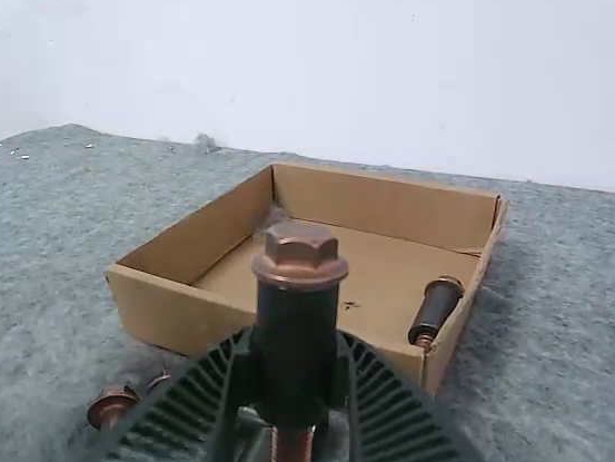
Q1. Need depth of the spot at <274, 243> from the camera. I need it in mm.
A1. About 102 millimeters.

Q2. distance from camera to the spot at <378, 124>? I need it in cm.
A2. Approximately 44.1 centimeters.

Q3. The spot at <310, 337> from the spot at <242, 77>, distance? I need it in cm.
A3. approx 42.7 centimeters

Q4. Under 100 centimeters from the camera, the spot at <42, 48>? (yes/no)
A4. Yes

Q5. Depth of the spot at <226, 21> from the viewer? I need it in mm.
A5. The camera is 471 millimeters from the spot at <226, 21>.

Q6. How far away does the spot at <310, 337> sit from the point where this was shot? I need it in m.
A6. Estimated at 0.102 meters.

